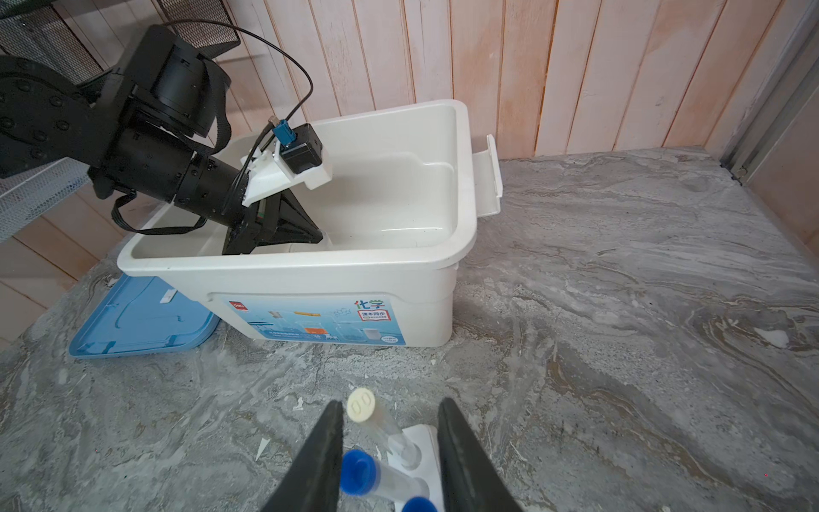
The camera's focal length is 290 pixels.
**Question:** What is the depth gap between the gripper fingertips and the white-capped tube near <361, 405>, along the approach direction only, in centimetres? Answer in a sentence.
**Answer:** The along-axis distance from the fingertips to the white-capped tube near <361, 405> works out to 3.1 cm.

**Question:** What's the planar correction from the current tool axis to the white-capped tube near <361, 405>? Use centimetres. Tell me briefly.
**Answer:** The gripper should go 1.2 cm left and 3.9 cm down.

